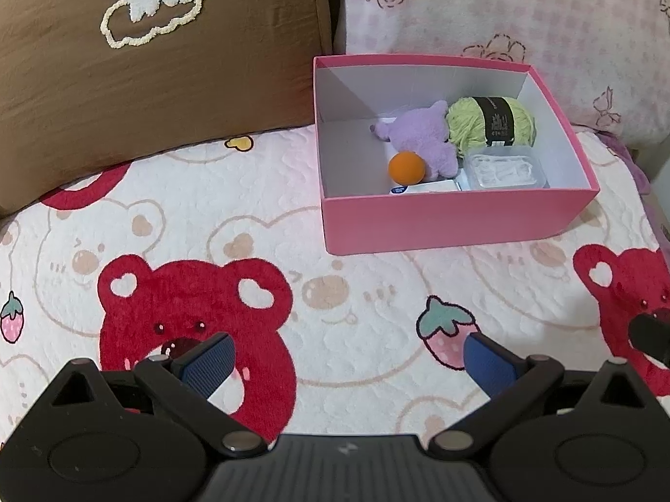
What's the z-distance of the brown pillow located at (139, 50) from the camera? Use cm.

32 centimeters

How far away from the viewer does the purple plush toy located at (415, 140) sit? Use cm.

41 centimeters

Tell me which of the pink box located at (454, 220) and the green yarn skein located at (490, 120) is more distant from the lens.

the green yarn skein

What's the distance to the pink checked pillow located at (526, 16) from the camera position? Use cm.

34 centimeters

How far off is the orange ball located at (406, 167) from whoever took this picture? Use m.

0.39 meters

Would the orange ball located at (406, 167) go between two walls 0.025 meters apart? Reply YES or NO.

NO

